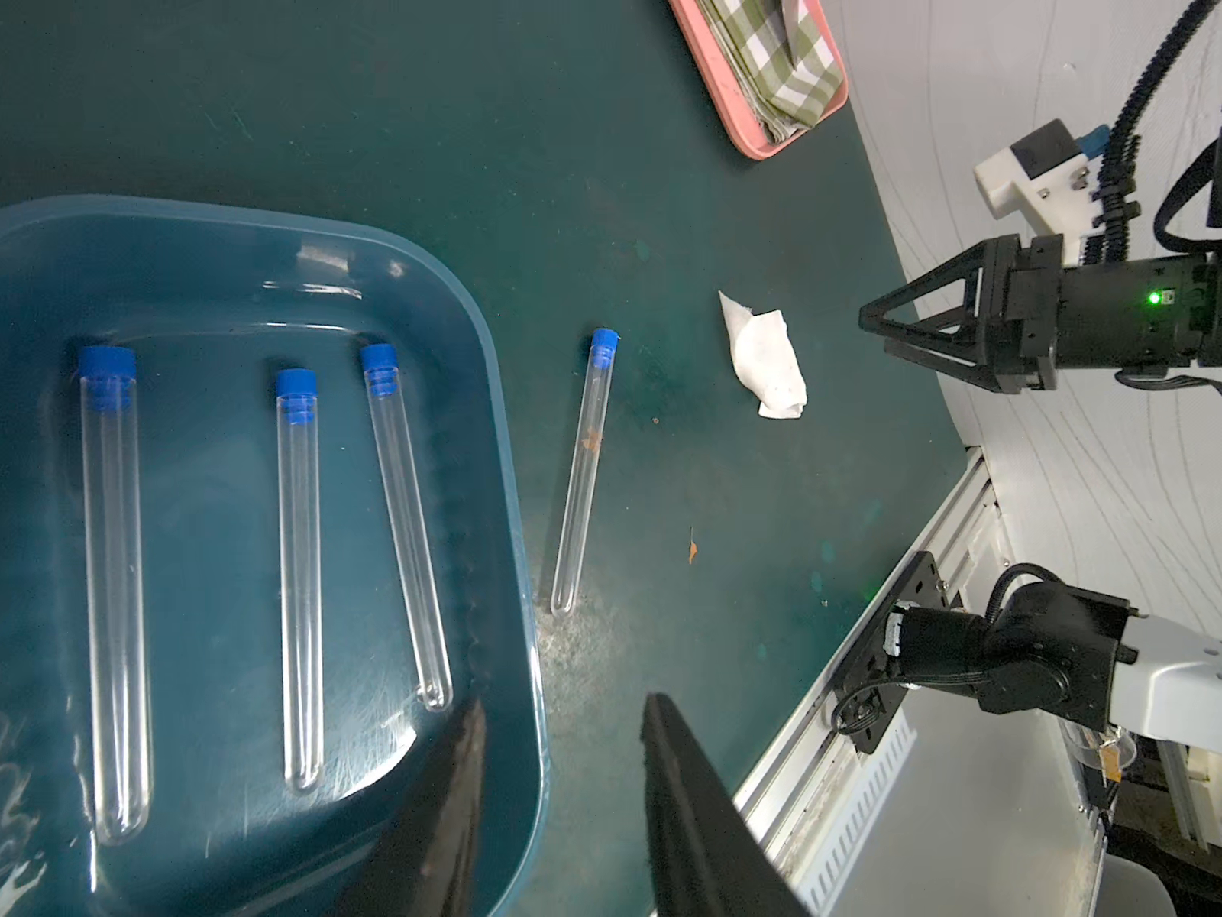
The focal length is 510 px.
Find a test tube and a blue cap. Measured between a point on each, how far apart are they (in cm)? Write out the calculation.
Test tube: at (604, 338), depth ≈ 31.0 cm
Blue cap: at (105, 361), depth ≈ 18.0 cm
Offset across the image ≈ 18.8 cm
Depth offset = 31.0 - 18.0 = 13.0 cm
Distance = sqrt(offset across the image^2 + depth offset^2) = sqrt(18.8^2 + 13.0^2) = 22.9 cm
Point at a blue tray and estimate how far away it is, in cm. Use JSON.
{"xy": [237, 294], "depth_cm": 20.3}
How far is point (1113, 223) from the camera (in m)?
0.26
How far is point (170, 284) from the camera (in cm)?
18.6
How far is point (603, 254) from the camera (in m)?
0.33
